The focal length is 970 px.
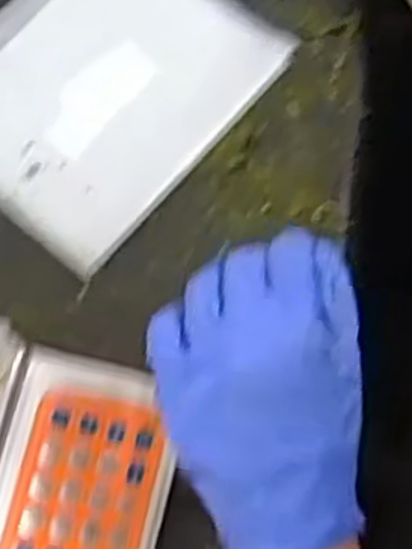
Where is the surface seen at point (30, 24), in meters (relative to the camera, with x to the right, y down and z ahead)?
(-0.124, -0.176, 0.678)

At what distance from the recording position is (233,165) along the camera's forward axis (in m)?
0.65

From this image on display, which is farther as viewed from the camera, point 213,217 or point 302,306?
point 213,217

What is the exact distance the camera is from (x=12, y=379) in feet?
1.70

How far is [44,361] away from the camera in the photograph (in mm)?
546

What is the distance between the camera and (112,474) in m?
0.55

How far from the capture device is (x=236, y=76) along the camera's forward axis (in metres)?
0.67

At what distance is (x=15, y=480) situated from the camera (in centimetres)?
52.6

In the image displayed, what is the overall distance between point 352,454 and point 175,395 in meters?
0.07

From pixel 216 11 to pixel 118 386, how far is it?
28.6 centimetres

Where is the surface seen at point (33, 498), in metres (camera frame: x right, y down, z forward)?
(-0.092, 0.119, 0.528)

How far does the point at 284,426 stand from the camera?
0.38m

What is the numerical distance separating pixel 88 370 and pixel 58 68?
0.23 metres

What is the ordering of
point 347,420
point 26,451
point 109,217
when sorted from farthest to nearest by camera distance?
point 109,217, point 26,451, point 347,420

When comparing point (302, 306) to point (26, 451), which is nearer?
point (302, 306)

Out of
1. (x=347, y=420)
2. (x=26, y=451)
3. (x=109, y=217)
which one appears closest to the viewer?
(x=347, y=420)

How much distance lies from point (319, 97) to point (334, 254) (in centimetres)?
26.1

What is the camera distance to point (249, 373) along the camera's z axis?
1.219ft

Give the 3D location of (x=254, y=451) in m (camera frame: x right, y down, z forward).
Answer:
(0.019, 0.068, 0.378)

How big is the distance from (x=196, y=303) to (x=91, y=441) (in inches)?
7.12

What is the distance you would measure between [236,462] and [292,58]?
357mm

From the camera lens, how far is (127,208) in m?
0.64
